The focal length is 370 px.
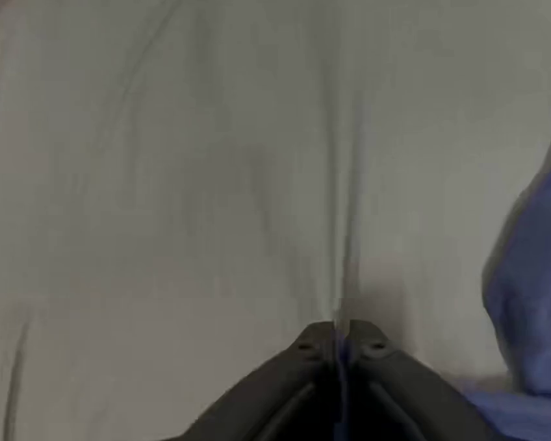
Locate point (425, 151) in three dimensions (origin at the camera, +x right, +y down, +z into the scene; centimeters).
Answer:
(5.4, -2.5, 12.6)

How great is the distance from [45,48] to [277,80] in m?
0.247

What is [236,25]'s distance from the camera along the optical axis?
18.9 cm

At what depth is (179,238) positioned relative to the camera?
5.59 inches

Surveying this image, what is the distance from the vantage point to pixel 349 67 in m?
0.151

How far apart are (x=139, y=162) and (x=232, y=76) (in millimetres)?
60

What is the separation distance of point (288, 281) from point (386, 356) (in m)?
0.044

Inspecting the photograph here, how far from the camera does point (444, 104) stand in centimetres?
13.0

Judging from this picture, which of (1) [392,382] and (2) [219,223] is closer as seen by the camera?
(1) [392,382]

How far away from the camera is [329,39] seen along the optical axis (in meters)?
0.163

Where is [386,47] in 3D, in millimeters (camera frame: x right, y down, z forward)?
(49, -79, 151)

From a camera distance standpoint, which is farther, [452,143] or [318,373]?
[452,143]

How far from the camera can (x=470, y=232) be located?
110 mm

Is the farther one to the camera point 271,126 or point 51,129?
point 51,129

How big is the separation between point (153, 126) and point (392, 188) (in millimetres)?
117

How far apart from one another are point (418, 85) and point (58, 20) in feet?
1.116

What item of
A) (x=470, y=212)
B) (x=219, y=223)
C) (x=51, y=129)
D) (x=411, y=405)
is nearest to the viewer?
(x=411, y=405)

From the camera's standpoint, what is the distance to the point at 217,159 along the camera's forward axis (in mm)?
152

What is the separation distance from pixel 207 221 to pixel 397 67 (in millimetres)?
103

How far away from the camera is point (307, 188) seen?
13.4 cm

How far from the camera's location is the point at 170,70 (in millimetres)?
188

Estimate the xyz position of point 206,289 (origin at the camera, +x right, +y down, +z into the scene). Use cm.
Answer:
(-2.5, 2.5, 13.0)

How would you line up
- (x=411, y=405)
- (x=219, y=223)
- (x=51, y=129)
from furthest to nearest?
1. (x=51, y=129)
2. (x=219, y=223)
3. (x=411, y=405)
